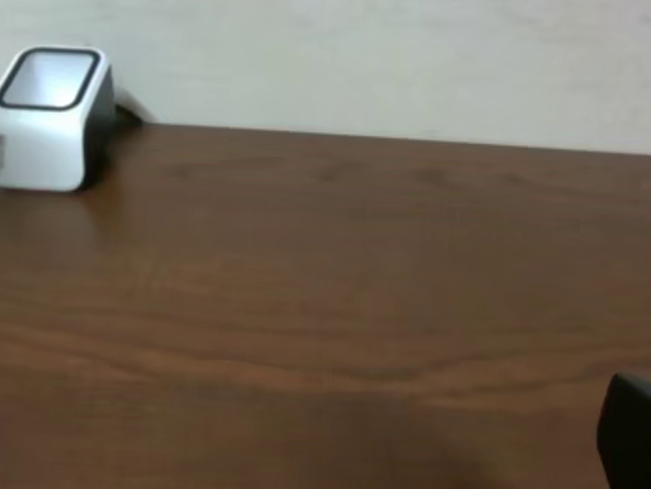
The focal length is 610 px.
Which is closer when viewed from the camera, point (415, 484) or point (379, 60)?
point (415, 484)

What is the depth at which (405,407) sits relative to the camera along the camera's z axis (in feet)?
1.033

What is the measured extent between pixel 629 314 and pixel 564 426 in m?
0.117

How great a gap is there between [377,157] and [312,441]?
321mm

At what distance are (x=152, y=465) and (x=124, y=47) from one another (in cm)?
41.5

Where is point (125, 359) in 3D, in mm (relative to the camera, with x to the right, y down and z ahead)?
(-109, 62, 326)

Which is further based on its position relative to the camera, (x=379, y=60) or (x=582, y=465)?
(x=379, y=60)

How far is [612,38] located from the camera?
0.540 m

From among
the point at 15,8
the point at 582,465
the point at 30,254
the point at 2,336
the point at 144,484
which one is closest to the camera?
the point at 144,484

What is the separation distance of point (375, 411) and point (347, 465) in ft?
0.118

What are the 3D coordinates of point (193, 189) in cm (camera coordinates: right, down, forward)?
(-10.9, -4.5, 48.8)

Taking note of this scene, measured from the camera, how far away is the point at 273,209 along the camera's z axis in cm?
46.8

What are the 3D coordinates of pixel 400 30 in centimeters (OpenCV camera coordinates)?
(6.6, -19.2, 53.9)

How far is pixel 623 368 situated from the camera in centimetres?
35.0

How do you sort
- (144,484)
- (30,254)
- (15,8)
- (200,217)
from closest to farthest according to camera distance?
(144,484) → (30,254) → (200,217) → (15,8)

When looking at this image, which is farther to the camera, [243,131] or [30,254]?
[243,131]

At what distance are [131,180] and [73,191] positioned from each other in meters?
0.047

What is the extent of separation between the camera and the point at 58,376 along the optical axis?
0.312 meters

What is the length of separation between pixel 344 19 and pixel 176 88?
17.3 cm

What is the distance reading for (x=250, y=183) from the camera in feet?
1.642

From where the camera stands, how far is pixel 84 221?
436 millimetres

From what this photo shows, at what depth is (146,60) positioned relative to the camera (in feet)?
1.833

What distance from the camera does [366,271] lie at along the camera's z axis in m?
0.410
